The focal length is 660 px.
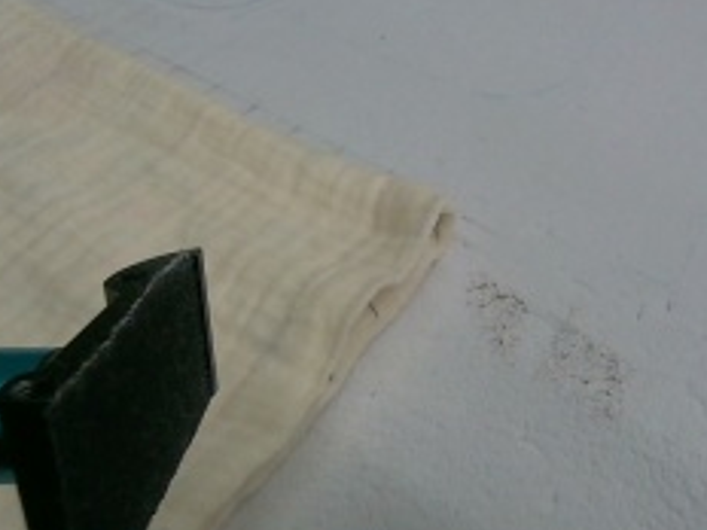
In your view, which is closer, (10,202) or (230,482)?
(230,482)

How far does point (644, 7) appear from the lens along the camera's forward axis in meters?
0.309

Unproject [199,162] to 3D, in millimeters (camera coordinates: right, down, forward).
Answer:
(-49, -33, 218)

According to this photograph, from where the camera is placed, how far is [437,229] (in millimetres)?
201

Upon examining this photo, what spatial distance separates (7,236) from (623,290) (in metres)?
0.176

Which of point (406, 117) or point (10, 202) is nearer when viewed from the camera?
point (10, 202)

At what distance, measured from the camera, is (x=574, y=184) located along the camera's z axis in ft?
0.716

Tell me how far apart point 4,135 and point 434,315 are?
154 millimetres

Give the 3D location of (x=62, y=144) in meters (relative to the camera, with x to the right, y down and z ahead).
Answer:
(-0.094, -0.039, 0.223)

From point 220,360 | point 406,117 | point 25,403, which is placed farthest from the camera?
point 406,117

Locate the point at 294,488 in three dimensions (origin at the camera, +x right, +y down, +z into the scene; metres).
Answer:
(-0.013, 0.049, 0.146)

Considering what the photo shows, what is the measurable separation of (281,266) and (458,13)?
0.557ft

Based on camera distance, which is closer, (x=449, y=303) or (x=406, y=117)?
(x=449, y=303)

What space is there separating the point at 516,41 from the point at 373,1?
6.8cm

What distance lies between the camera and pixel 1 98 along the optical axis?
23.8cm

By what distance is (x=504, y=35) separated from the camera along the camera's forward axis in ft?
0.934

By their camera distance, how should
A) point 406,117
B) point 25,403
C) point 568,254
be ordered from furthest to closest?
point 406,117 → point 568,254 → point 25,403

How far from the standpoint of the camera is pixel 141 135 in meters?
0.227

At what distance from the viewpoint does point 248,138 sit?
0.741 ft

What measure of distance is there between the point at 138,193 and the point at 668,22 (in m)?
0.251

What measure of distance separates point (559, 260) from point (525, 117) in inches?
2.87

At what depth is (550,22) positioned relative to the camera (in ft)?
0.964

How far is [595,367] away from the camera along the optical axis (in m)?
0.169
